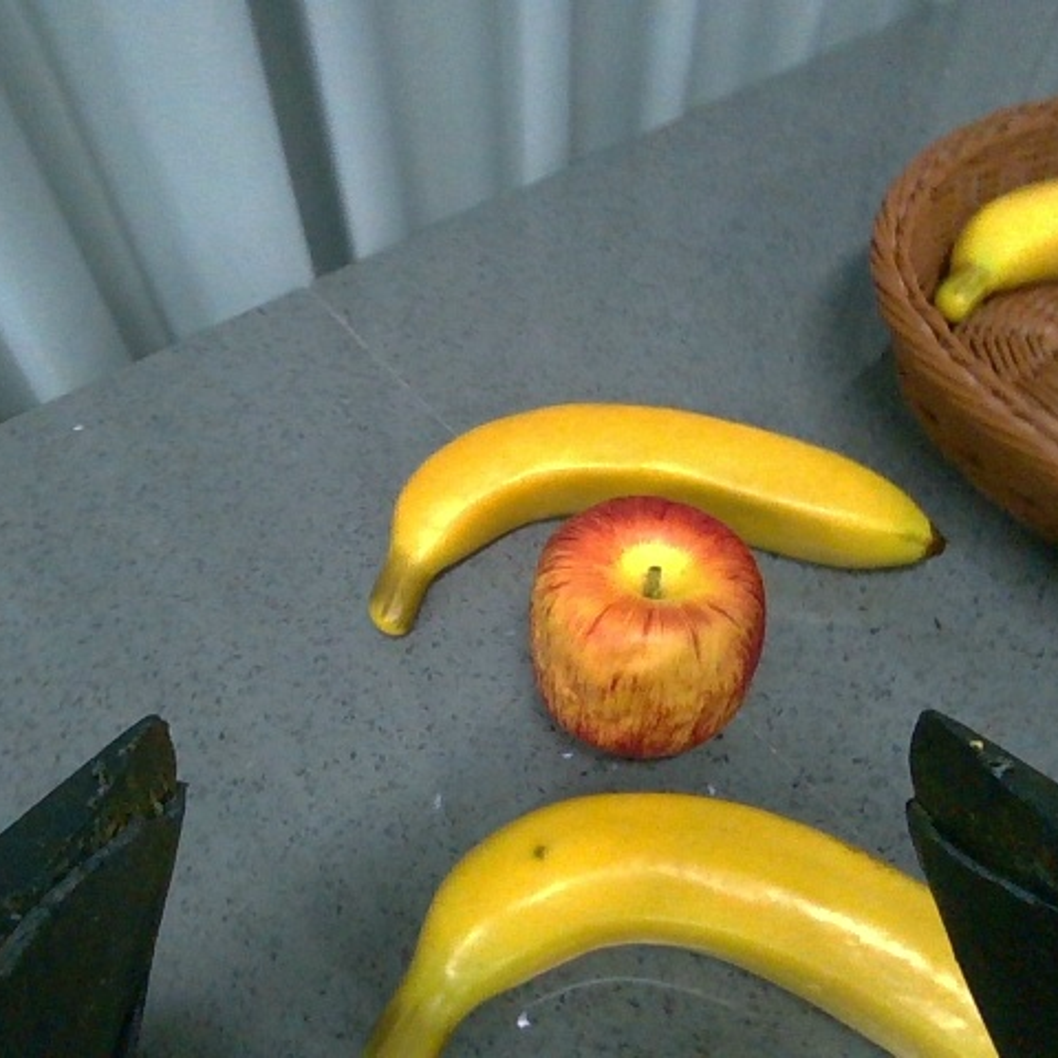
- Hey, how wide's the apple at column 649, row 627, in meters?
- About 0.064 m
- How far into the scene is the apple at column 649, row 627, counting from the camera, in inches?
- About 9.0 in
